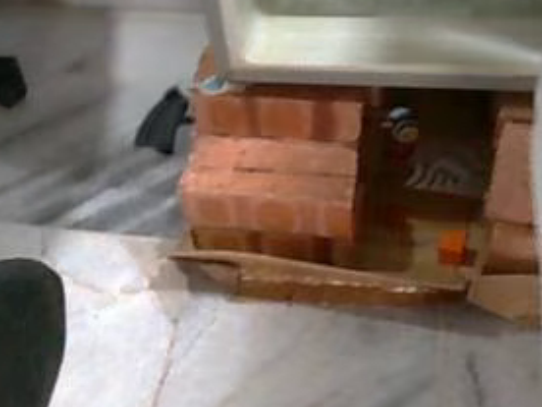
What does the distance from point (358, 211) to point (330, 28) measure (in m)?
0.21

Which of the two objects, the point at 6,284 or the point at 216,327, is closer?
the point at 6,284

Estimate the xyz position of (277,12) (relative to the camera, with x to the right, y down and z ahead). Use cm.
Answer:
(0.7, -21.6, 93.3)

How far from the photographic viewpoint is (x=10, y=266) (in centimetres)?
9.5

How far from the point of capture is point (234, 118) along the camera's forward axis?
95.5cm

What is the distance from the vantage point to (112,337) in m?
0.95

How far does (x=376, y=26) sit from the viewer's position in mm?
904

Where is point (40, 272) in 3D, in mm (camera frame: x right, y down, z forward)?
(-28, 9, 98)

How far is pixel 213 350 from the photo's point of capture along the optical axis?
0.92 metres

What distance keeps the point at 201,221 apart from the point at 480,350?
1.161 feet

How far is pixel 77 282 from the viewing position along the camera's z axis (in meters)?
1.01

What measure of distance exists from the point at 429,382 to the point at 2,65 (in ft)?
2.54

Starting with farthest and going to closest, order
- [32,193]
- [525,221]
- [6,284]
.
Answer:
[32,193] > [525,221] > [6,284]

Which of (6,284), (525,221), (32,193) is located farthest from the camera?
(32,193)

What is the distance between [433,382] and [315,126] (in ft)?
1.05

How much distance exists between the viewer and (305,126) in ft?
3.10

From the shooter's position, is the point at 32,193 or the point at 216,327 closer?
the point at 216,327

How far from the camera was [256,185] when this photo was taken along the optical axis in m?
0.93

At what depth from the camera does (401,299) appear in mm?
932

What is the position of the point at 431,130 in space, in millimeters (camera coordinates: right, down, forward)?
(218, -98, 1107)

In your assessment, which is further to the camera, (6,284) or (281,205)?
(281,205)

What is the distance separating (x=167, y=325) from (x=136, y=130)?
35.5 cm
